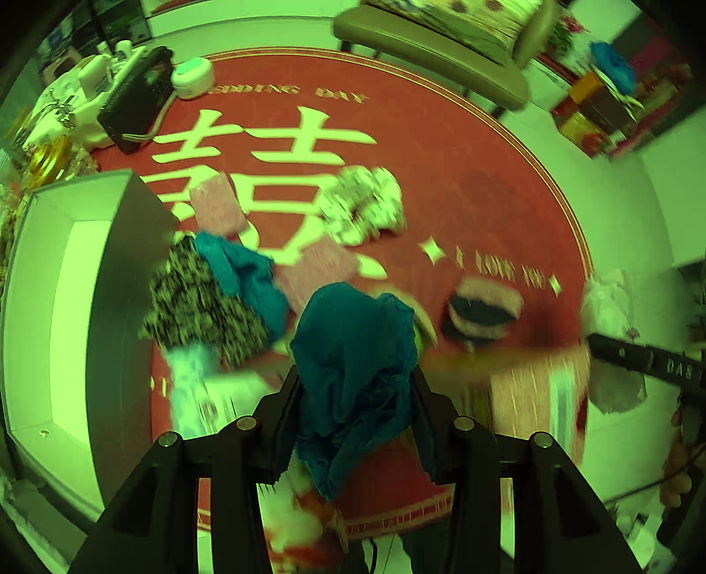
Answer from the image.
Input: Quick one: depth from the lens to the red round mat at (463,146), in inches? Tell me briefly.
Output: Roughly 12.0 inches from the viewpoint.
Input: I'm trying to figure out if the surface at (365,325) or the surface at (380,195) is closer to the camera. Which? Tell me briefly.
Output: The surface at (365,325), by the look of it.
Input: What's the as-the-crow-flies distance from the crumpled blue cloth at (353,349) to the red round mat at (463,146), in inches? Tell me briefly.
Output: Roughly 13.8 inches in a straight line.
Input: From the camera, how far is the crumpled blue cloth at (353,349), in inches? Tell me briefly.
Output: Approximately 3.2 inches.
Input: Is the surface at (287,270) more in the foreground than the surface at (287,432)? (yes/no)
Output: no
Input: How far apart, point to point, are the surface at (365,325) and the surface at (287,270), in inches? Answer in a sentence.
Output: My estimate is 6.1 inches.
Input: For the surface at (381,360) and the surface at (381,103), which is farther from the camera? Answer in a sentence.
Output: The surface at (381,103) lies farther out.
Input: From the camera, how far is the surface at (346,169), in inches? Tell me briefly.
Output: About 10.6 inches from the camera.
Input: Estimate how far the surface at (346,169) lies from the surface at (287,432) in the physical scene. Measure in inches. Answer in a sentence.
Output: It comes to 10.4 inches.
